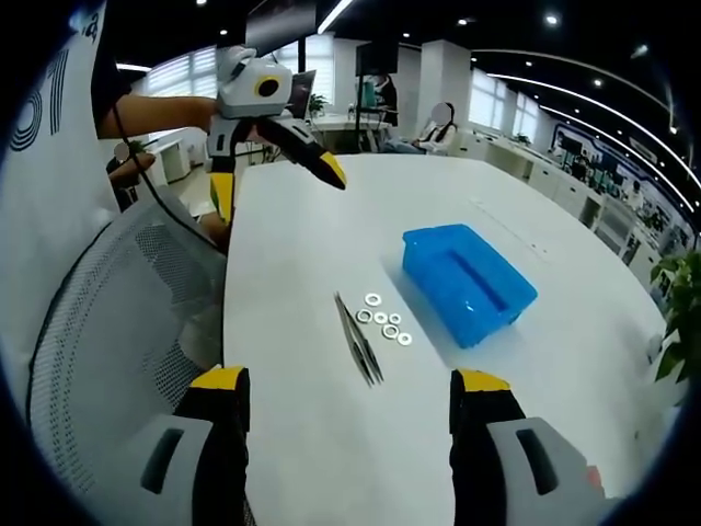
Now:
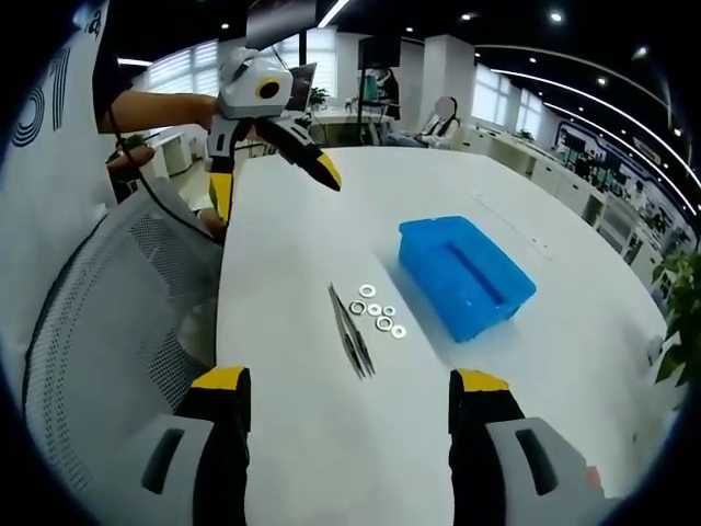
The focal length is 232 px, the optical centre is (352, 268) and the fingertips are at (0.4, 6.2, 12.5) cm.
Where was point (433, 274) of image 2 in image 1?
[437, 282]
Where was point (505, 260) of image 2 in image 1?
[507, 266]
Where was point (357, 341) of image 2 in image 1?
[365, 349]
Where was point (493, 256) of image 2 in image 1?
[495, 263]
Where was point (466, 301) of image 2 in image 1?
[469, 308]
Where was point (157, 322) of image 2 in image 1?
[161, 333]
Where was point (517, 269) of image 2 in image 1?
[518, 275]
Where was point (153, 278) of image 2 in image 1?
[158, 286]
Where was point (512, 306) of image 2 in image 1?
[513, 312]
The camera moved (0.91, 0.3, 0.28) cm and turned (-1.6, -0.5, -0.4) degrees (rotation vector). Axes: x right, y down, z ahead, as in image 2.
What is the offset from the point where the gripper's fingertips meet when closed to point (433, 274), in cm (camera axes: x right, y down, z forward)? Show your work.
In image 1: (437, 282)
Lens distortion: small
Corrected for the turn = (437, 282) rotated by (1.6, 0.5, 0.4) degrees = (439, 276)
Parallax in x = 439 - 433 = 6 px, too small to triangulate
Depth by eye ≈ 24.9 cm
Right of the camera ≈ 9.0 cm
Down from the camera ≈ 0.7 cm
From the fingertips = (right, down, depth) - fingertips = (9.0, 0.7, 24.9) - (0.4, 6.2, 12.5) = (8.6, -5.5, 12.4) cm
Between the fingers? no
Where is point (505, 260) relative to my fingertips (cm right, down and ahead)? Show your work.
In image 1: (507, 266)
Lens distortion: too large to triangulate
Depth by eye ≈ 25.9 cm
Right of the camera ≈ 20.3 cm
Down from the camera ≈ -1.1 cm
From the fingertips = (right, down, depth) - fingertips = (20.3, -1.1, 25.9) - (0.4, 6.2, 12.5) = (19.9, -7.3, 13.4) cm
Between the fingers? no
